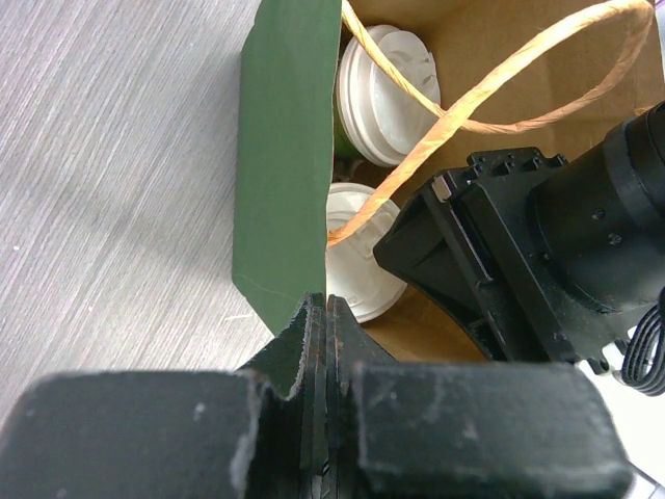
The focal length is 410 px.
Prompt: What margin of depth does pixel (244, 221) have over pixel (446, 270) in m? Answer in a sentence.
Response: Along the depth axis, pixel (244, 221) lies beyond pixel (446, 270) by 0.12 metres.

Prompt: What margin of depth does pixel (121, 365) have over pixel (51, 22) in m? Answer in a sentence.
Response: Along the depth axis, pixel (121, 365) lies beyond pixel (51, 22) by 0.05 metres.

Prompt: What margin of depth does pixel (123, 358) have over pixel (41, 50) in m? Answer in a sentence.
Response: Along the depth axis, pixel (123, 358) lies beyond pixel (41, 50) by 0.05 metres.

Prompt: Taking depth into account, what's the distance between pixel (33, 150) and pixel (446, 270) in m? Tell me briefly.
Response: The distance separating pixel (33, 150) and pixel (446, 270) is roughly 0.33 metres.

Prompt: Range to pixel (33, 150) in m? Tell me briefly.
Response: Along the camera's viewing axis, pixel (33, 150) is 0.32 metres out.

